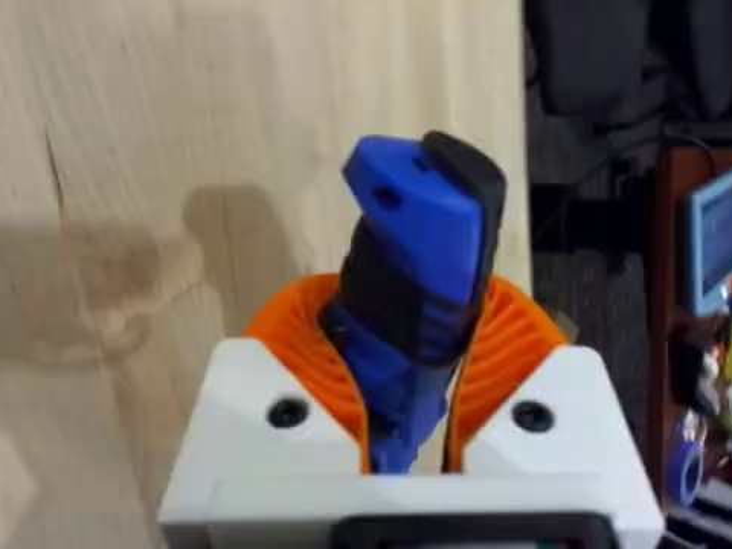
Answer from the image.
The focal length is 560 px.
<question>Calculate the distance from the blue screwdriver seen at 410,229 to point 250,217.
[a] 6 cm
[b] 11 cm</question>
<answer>b</answer>
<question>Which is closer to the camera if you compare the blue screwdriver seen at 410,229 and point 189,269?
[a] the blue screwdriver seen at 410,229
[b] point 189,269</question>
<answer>a</answer>
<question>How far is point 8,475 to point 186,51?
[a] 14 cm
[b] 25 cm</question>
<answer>a</answer>
